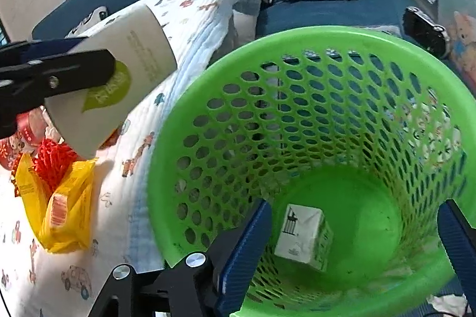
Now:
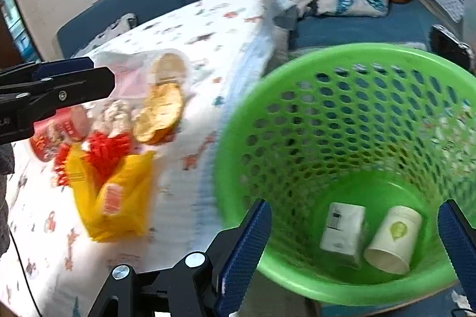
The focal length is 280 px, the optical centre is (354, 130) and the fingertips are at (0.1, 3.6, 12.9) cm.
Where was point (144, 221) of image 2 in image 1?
[86, 233]
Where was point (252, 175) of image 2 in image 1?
[192, 179]
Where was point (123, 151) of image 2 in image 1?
[71, 158]
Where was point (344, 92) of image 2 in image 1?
[295, 82]
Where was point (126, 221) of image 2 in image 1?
[71, 233]
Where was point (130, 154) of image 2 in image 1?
[77, 161]
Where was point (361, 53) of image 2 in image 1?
[313, 38]
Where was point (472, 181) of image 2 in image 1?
[446, 172]
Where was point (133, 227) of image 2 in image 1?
[77, 239]
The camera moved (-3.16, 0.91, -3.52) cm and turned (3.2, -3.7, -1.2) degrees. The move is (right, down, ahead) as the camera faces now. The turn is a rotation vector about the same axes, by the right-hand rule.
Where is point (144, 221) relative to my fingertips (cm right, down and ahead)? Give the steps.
In image 1: (86, 233)
Lens distortion: too large to triangulate
Depth ≈ 18.4 cm
Right of the camera ≈ -18.4 cm
Down from the camera ≈ 8.0 cm
Offset = (right, down, depth) − fingertips = (-18.4, 8.0, 18.4) − (0.1, 3.6, 12.9) = (-18.5, 4.4, 5.5) cm
Between the fingers? no
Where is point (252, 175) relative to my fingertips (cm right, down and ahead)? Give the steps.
In image 1: (192, 179)
Lens distortion: too large to triangulate
Depth ≈ 26.0 cm
Right of the camera ≈ -10.0 cm
Down from the camera ≈ 4.4 cm
Offset = (right, down, depth) − fingertips = (-10.0, 4.4, 26.0) − (0.1, 3.6, 12.9) = (-10.1, 0.8, 13.1) cm
Between the fingers? no
